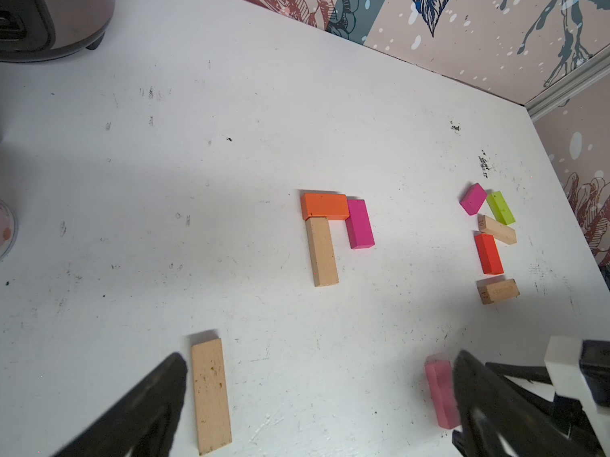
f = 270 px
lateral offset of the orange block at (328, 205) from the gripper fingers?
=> 1.4 cm right, more or less.
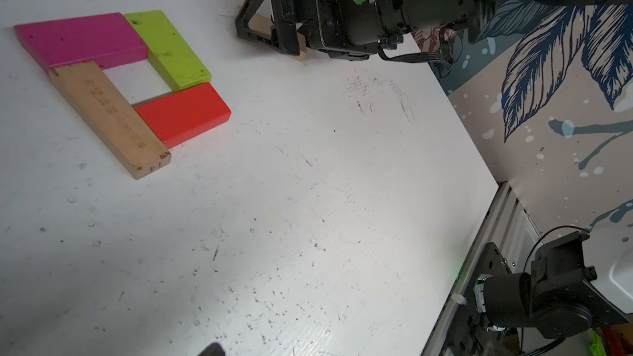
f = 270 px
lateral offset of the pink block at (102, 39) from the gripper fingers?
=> 17.5 cm left, more or less.
